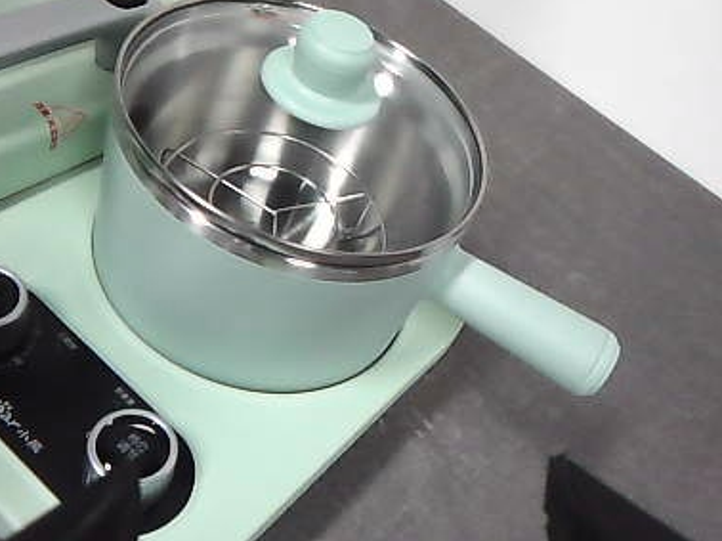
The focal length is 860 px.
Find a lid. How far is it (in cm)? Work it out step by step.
Position in the image: (333, 127)
Endpoints: (265, 263), (330, 11)
Span in pixels = √((330 - 265)² + (263 - 11)²) = 260 px
True span ≈ 10.0 cm
Distance from the camera = focal length × true span / span in pixels = 860 × 10.0 / 260 = 33.1 cm
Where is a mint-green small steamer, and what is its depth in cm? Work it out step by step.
Position in the image: (295, 169)
Endpoints: (355, 372), (359, 21)
Span in pixels = √((359 - 355)² + (372 - 21)²) = 351 px
True span ≈ 14.9 cm
Distance from the camera = focal length × true span / span in pixels = 860 × 14.9 / 351 = 36.5 cm
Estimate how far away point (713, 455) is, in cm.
51.2
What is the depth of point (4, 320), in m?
0.331
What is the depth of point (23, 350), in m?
0.344
